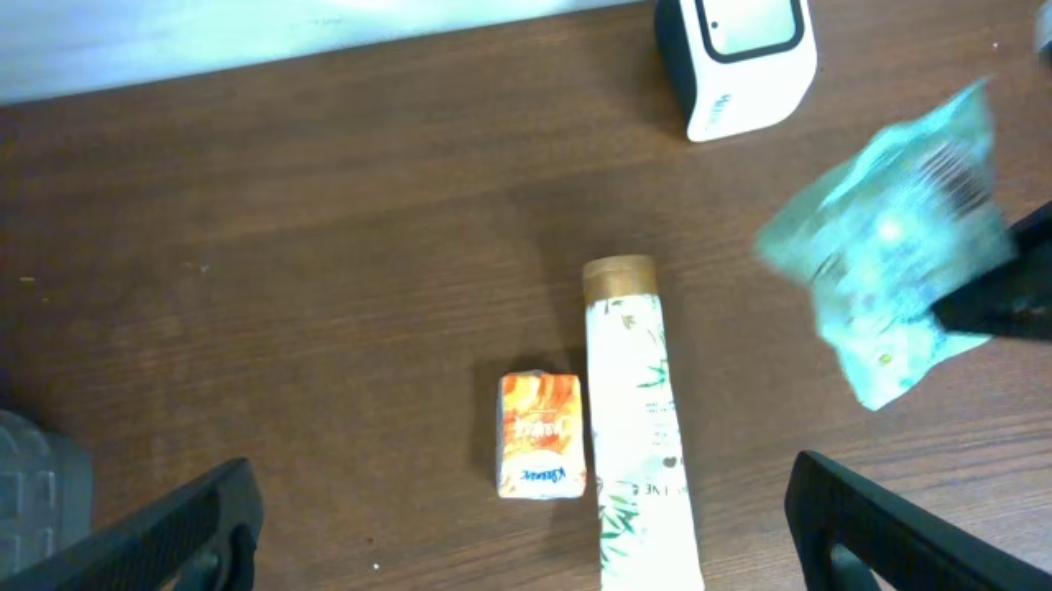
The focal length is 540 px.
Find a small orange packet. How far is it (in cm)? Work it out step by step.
Location: (543, 473)
Endpoints: (541, 373), (541, 498)
Apparent size = 498 - 373 = 125 px
Actual size ~ 7.7 cm
Depth = focal length * actual size / apparent size = 540 * 7.7 / 125 = 33.3 cm
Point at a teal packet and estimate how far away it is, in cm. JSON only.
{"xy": [890, 232], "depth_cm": 19.3}
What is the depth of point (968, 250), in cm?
19.3
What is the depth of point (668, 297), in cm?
38.8
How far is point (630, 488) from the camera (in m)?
0.319
